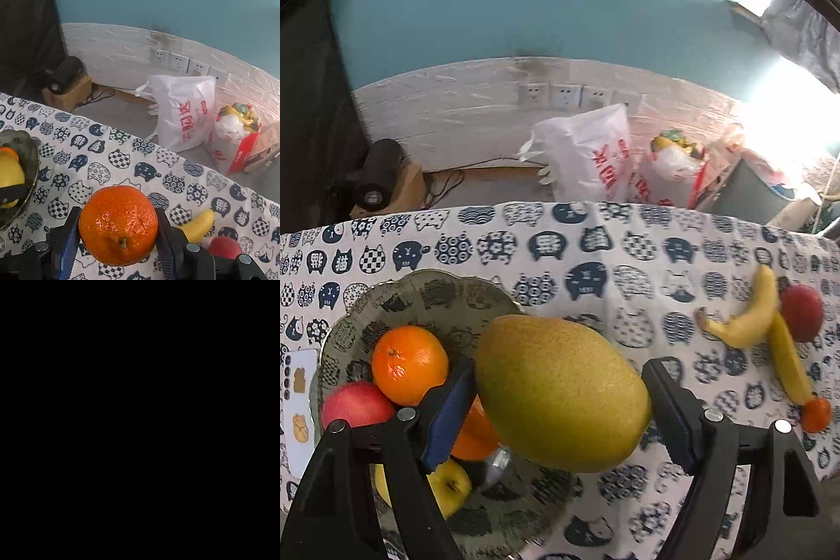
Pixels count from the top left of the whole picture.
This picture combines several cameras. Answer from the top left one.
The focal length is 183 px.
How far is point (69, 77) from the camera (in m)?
0.84
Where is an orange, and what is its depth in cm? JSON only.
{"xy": [118, 225], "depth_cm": 8.8}
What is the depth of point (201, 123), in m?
0.68
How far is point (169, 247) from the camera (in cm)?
7.6
